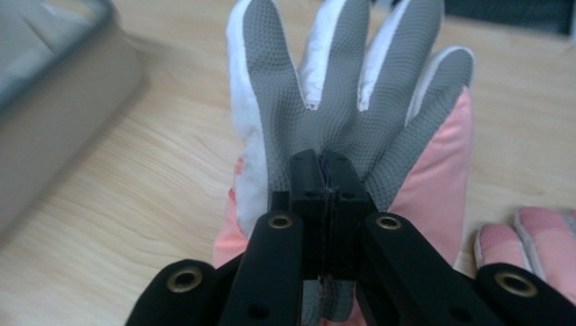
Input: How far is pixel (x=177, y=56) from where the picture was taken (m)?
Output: I'd say 0.339 m.
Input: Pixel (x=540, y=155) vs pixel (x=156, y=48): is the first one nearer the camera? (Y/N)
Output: Y
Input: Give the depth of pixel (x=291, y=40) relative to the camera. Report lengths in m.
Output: Around 0.335 m.
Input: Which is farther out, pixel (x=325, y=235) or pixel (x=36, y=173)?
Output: Pixel (x=36, y=173) is more distant.
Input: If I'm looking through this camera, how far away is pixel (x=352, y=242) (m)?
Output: I'd say 0.081 m.
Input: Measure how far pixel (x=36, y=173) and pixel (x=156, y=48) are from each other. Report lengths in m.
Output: 0.189 m or so.
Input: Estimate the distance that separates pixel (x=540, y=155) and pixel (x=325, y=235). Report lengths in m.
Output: Roughly 0.247 m.
